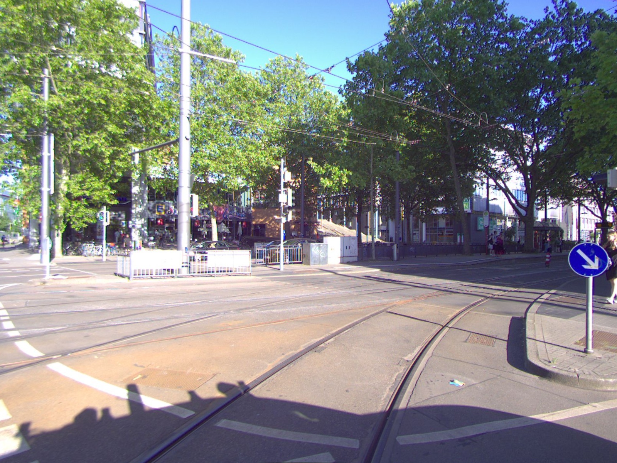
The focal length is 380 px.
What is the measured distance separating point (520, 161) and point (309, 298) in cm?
3388

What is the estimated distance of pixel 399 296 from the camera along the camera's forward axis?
9301 mm

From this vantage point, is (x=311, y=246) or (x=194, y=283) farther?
(x=311, y=246)

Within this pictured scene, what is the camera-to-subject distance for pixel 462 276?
47.2 feet

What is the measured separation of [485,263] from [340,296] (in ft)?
46.5

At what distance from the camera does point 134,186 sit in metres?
41.9

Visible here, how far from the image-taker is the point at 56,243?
89.3ft

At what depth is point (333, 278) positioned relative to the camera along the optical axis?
1298 centimetres

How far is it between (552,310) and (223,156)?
26.7 meters

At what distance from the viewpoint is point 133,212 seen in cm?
4192

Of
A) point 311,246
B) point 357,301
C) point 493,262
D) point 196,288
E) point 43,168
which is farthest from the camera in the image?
point 43,168

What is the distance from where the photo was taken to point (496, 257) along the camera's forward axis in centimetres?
2499

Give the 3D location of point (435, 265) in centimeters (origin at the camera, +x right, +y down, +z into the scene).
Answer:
(639, 164, 1917)

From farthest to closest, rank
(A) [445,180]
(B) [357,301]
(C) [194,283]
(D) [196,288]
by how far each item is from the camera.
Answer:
1. (A) [445,180]
2. (C) [194,283]
3. (D) [196,288]
4. (B) [357,301]

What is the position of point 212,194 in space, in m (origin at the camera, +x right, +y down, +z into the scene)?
(-8.72, -3.19, 34.37)

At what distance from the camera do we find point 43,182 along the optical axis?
23.1m

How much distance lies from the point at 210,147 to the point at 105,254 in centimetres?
1048

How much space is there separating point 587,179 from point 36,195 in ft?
197

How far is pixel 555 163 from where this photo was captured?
3314 centimetres

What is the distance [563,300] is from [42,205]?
26.5 m

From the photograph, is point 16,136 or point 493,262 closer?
point 493,262

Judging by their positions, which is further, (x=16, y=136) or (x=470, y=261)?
(x=16, y=136)

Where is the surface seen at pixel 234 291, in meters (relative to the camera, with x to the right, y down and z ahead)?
(-1.96, 1.51, 9.93)
